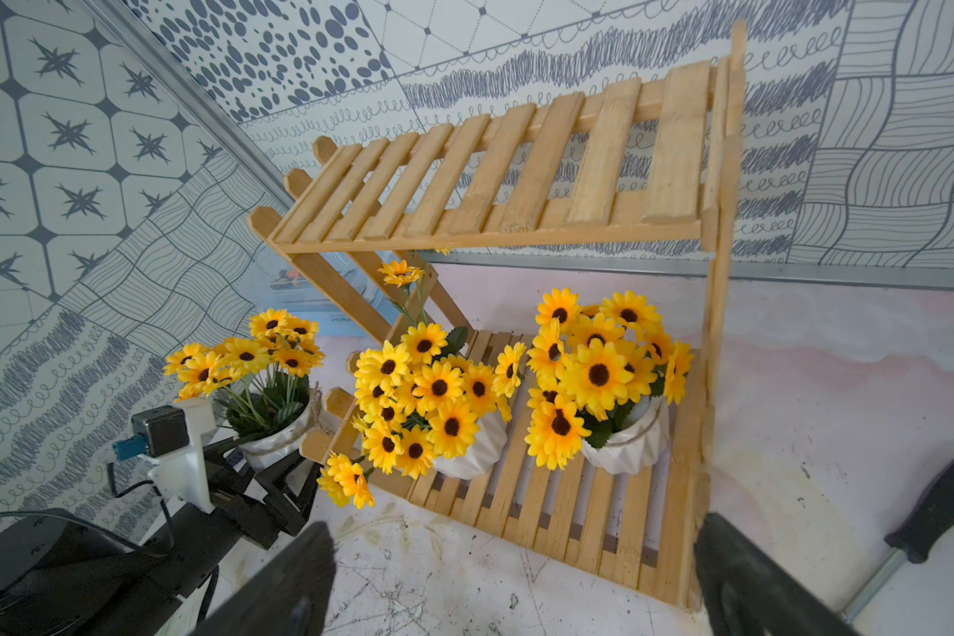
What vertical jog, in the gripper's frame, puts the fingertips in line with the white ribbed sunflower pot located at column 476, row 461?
It's 185 mm down in the gripper's frame.

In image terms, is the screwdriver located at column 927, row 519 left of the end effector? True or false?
false

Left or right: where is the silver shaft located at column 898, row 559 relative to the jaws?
I'm going with right.

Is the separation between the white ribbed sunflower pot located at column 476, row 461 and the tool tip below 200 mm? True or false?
false

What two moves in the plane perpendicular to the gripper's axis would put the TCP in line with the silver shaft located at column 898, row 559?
The gripper should go 269 mm right and 163 mm down.

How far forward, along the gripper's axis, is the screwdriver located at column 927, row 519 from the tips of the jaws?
115 mm in the pointing direction.

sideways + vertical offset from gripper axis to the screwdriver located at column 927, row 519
Aligning the claw with the screwdriver located at column 927, row 519 in gripper coordinates takes 289 mm right and 140 mm down.

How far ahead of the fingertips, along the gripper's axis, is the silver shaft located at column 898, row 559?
The silver shaft located at column 898, row 559: 104 mm.

